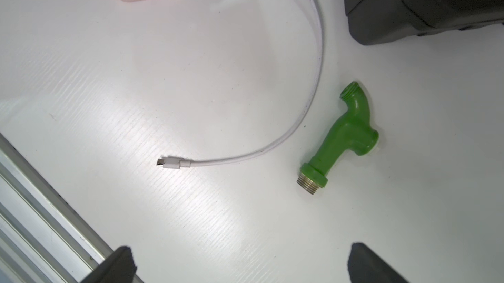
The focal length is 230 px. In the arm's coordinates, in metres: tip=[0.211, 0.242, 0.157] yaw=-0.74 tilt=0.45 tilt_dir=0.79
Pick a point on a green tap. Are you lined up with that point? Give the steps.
Green tap: at (340, 135)
Spot straight below the gripper: (237, 178)
Gap right in the image ≈ 0.096 m
Gap up in the image ≈ 0.043 m
Image right, in the arm's axes = (cos(yaw), sin(yaw)) = (cos(-0.74), sin(-0.74)) = (0.738, -0.674)
Image up, in the arm's axes = (-sin(yaw), cos(yaw)) = (0.674, 0.738)
Move = gap right × image right + gap up × image up = 0.096 × (0.738, -0.674) + 0.043 × (0.674, 0.738) = (0.100, -0.033) m
Target = tip + move = (0.211, 0.242) + (0.100, -0.033) = (0.311, 0.209) m
Length of the move = √(0.100² + (-0.033)²) = 0.105 m
Lined up (within 0.02 m)? 0.105 ≥ 0.02, so no
